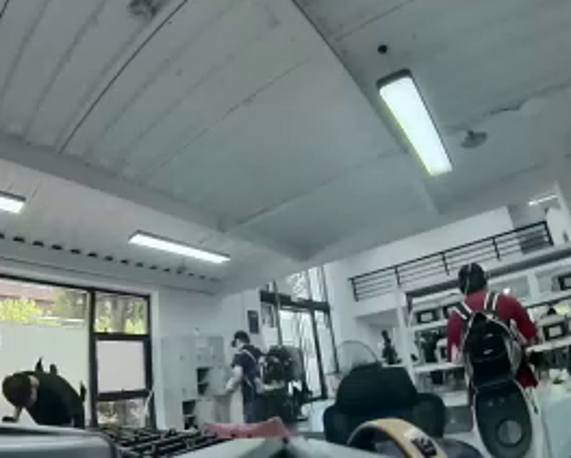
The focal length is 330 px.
Q1. For the spot at (435, 105) and the spot at (511, 270), whose distance to the camera is larger? Answer in a sentence.
A1. Between the spot at (435, 105) and the spot at (511, 270), the object deeper in the scene is the spot at (511, 270).

Q2. Is the distance from the camera to the cooker at (407, 446) smaller than the distance from the camera to the spot at (127, 107)? Return a boolean.
A2. True

Q3. Nearer to camera: the spot at (283, 309), or the spot at (124, 287)? Answer in a sentence.
A3. Between the spot at (283, 309) and the spot at (124, 287), the one more in the foreground is the spot at (124, 287).

Q4. When you look at this picture and think about how far things are from the camera, which would you say is nearer, the spot at (365, 7) or the spot at (539, 302)? Answer in a sentence.
A4. Of the spot at (539, 302) and the spot at (365, 7), the one nearer the lens is the spot at (365, 7).

Q5. How far from the cooker at (407, 446) is the spot at (127, 107)? Measure in metres. Answer in a sentence.
A5. The straight-line distance between the spot at (127, 107) and the cooker at (407, 446) is 2.28 meters.

